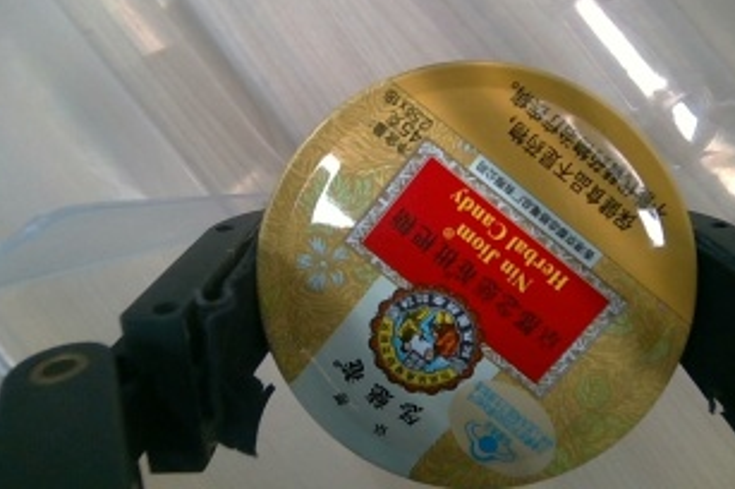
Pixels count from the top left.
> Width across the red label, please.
About 1.2 cm, judging by the image.
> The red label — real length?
around 3.2 cm
